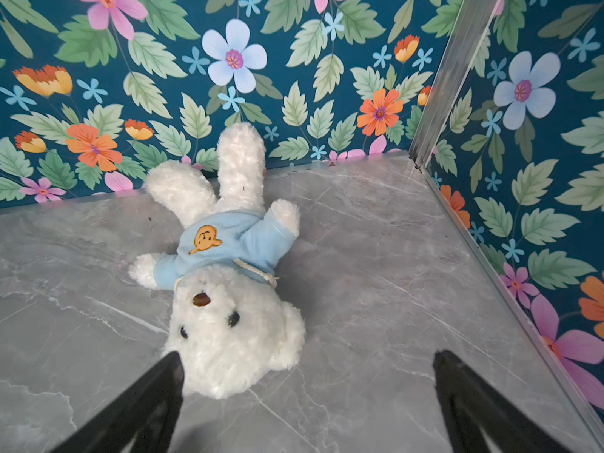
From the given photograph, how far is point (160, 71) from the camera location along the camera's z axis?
34.3 cm

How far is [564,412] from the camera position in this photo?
0.274m

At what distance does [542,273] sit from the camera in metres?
0.335

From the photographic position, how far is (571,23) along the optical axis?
0.896 ft

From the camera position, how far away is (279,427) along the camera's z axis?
0.874 ft

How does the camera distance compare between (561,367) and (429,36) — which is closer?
(561,367)

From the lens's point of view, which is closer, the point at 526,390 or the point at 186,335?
the point at 186,335

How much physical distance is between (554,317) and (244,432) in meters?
0.396

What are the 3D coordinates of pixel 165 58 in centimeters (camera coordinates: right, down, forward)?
(-18.2, -20.9, 33.4)

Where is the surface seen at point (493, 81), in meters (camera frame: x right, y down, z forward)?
(0.282, -0.199, 0.367)

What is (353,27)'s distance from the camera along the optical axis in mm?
346

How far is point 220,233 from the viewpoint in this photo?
29.1 cm

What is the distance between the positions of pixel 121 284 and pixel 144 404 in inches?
14.06

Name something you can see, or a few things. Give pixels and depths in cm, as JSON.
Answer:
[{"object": "white plush bear", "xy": [234, 333], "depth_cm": 23.6}]

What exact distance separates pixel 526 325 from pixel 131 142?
62.2cm

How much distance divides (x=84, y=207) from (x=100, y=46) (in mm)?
259

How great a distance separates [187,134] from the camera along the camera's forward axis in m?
0.417

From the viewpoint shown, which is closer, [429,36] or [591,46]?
[591,46]
